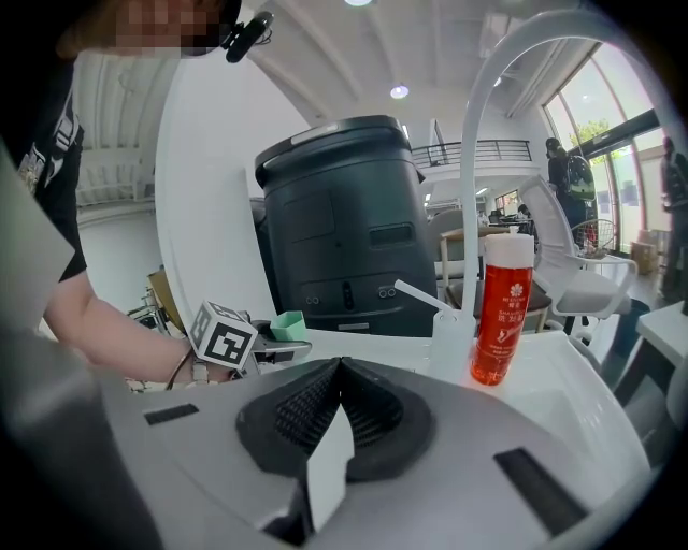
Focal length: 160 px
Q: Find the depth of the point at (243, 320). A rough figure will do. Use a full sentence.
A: The point at (243, 320) is at a depth of 8 inches.
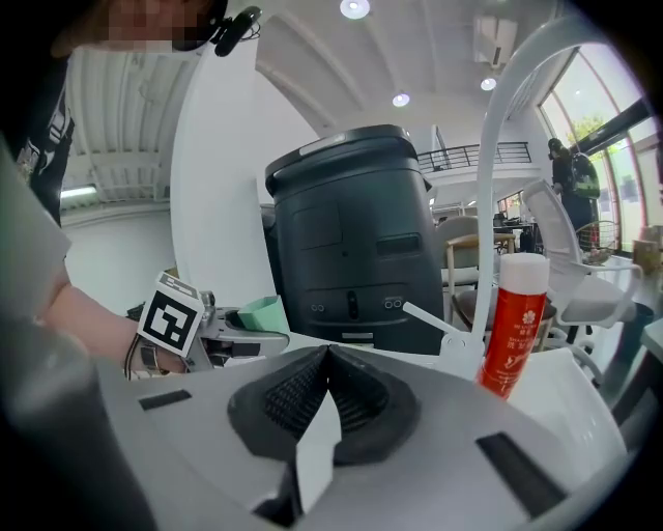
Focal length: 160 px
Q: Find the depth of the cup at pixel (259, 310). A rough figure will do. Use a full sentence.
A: The cup at pixel (259, 310) is at a depth of 8 inches.
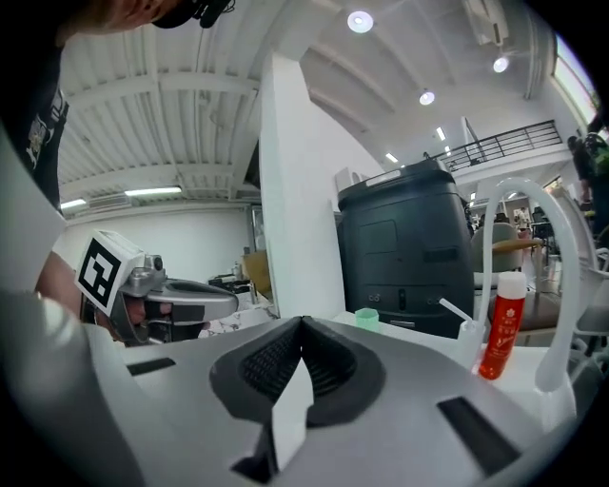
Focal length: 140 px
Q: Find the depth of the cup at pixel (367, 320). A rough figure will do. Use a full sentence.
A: The cup at pixel (367, 320) is at a depth of 14 inches.
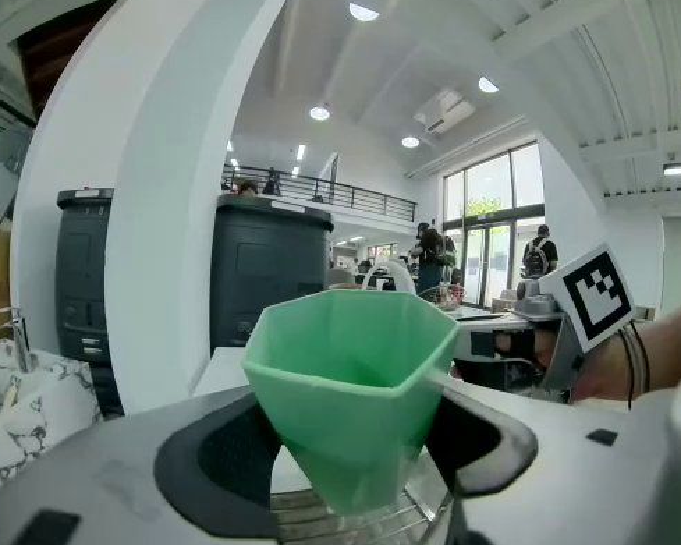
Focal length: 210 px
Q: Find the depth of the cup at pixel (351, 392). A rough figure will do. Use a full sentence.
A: The cup at pixel (351, 392) is at a depth of 2 inches.
